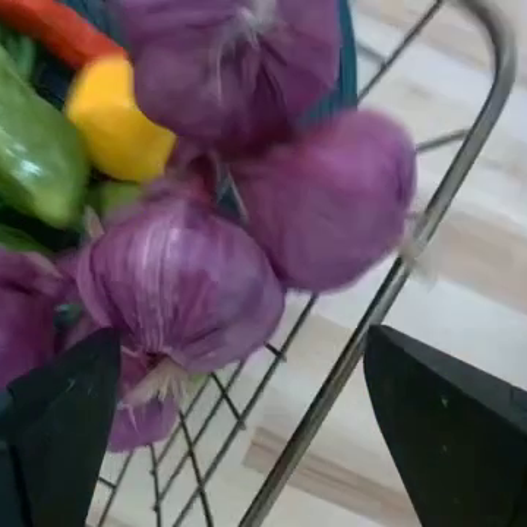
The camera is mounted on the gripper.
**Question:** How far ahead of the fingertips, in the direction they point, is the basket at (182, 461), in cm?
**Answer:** Around 10.2 cm to go.

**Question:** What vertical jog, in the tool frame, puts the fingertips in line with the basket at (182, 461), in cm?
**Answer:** It's 12.9 cm down in the gripper's frame.

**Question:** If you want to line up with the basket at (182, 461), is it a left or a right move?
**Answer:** I'm going with left.

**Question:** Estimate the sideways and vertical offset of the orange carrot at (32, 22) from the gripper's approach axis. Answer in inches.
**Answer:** You'd move 3.3 in left and 3.3 in up.

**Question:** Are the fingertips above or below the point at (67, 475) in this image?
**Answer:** In the image, the fingertips are above the point at (67, 475).

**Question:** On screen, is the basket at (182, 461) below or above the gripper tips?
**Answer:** In the photo, the basket at (182, 461) is below the gripper tips.

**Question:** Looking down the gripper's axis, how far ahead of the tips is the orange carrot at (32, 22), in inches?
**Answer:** The orange carrot at (32, 22): 5.4 in.

